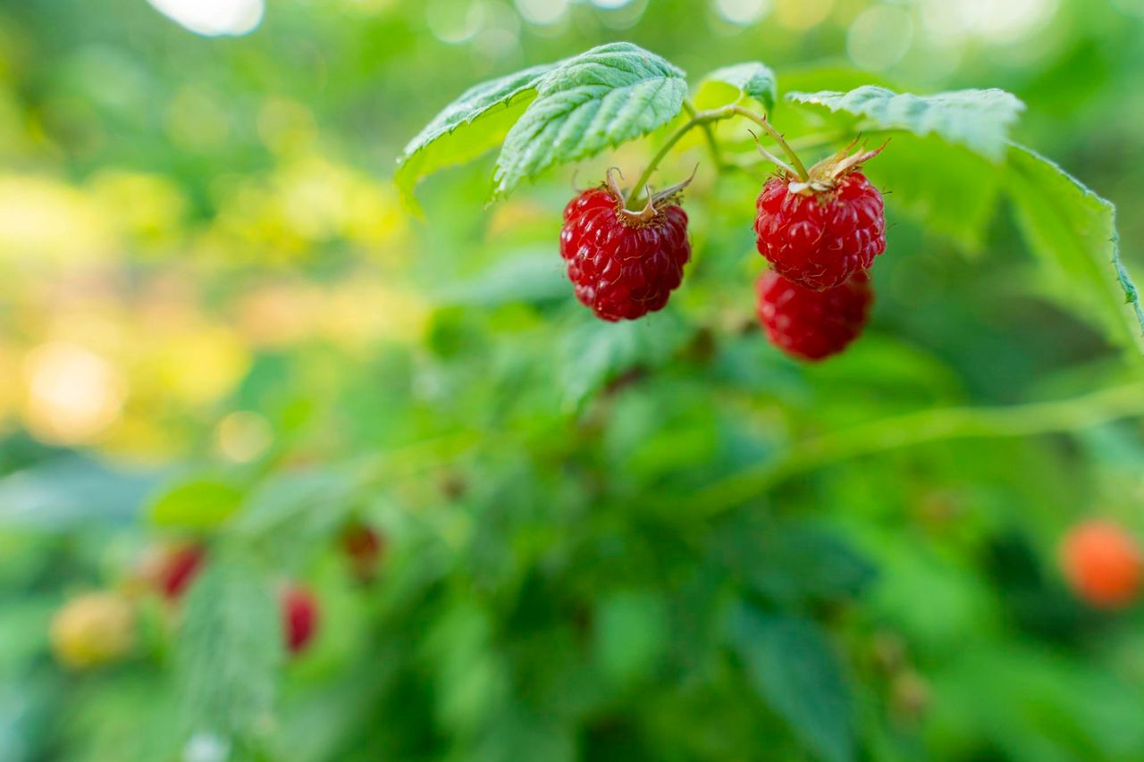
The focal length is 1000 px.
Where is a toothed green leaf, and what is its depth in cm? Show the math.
Position in the image: (930, 114)
Edges: (786, 96), (1010, 123)
Span in the image = √((1010 - 786)² + (123 - 96)²) = 226 px
Real span ≈ 2.7 cm
Depth = focal length · real span / span in the image = 1000 · 2.7 / 226 = 11.9 cm
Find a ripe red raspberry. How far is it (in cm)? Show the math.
Position in the image: (625, 251)
Edges: (609, 171), (644, 314)
Span in the image = √((644 - 609)² + (314 - 171)²) = 147 px
Real span ≈ 2.2 cm
Depth = focal length · real span / span in the image = 1000 · 2.2 / 147 = 15.0 cm
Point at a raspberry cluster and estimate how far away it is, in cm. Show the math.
Position in the image: (787, 233)
Edges: (560, 249), (881, 252)
Span in the image = √((881 - 560)² + (252 - 249)²) = 321 px
Real span ≈ 4.6 cm
Depth = focal length · real span / span in the image = 1000 · 4.6 / 321 = 14.3 cm
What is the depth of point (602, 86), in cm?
12.9
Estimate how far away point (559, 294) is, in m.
0.20
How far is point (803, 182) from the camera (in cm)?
13.7
